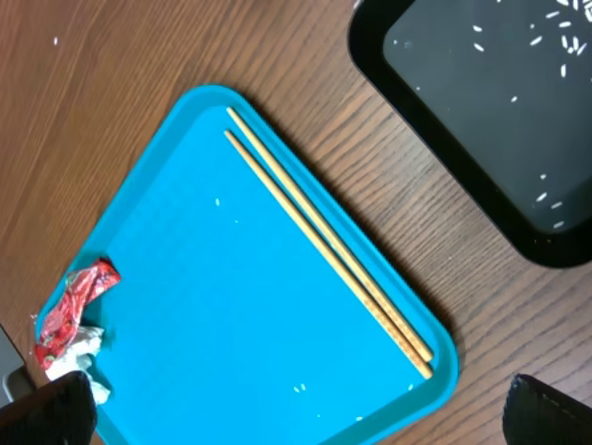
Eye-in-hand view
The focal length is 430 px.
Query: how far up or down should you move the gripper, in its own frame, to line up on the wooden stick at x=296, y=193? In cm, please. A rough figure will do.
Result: 3 centimeters down
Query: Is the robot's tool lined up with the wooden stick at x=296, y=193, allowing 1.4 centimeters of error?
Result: no
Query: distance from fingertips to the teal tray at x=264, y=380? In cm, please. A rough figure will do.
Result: 31 centimeters
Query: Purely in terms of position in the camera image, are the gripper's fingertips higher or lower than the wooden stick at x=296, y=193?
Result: lower
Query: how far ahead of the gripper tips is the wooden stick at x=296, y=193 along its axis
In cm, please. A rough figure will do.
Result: 24 centimeters
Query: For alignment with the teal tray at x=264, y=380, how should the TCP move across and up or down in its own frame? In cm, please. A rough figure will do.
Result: 3 centimeters left; 21 centimeters down
